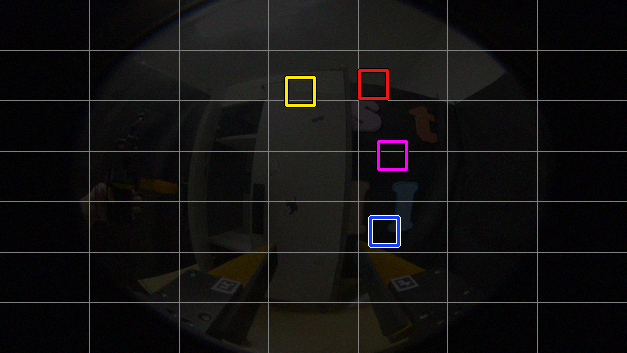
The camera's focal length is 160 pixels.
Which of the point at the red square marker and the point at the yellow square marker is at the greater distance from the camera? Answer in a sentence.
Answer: Comparing how far the point at the red square marker and the point at the yellow square marker are from the camera, the farther is the point at the red square marker.
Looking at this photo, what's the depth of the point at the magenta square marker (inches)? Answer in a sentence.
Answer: Seen from the camera, the point at the magenta square marker lies at a depth of 30.8 inches.
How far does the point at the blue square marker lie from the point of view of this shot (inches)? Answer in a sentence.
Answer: The z-distance from the camera to the point at the blue square marker is 30.9 inches.
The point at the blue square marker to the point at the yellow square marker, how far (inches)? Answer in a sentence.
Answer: The real-world distance between the point at the blue square marker and the point at the yellow square marker is approximately 34.7 inches.
